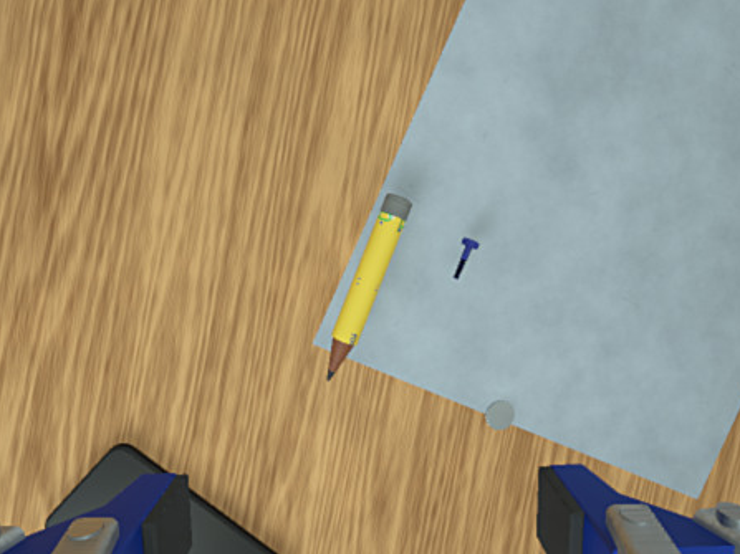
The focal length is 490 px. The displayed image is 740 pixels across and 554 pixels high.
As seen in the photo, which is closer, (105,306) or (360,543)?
(105,306)

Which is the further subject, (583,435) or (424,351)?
(583,435)

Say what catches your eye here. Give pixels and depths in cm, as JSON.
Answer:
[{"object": "marker", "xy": [368, 278], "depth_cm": 31.6}, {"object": "bolt", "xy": [466, 253], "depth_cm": 33.4}, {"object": "phone", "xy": [214, 533], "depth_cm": 32.9}, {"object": "coin", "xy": [500, 415], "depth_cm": 35.6}]

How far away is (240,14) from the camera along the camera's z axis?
0.31 meters

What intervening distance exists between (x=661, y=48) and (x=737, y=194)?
125 millimetres

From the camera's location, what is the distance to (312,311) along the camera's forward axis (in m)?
0.33

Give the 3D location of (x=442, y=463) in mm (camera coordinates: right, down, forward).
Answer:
(53, 137, 356)

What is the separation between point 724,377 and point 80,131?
0.49 metres

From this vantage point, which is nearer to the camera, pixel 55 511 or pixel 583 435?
pixel 55 511

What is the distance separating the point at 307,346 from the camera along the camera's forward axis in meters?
0.33

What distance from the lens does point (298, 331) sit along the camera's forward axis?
332 millimetres

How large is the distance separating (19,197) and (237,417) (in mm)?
193

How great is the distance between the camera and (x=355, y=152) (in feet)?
1.07

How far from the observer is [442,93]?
1.084 feet

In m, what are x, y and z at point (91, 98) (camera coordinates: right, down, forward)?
(-0.171, -0.110, 0.302)

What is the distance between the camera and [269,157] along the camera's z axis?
31.9 centimetres

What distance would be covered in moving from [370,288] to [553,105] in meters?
0.18

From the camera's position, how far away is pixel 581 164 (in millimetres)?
349
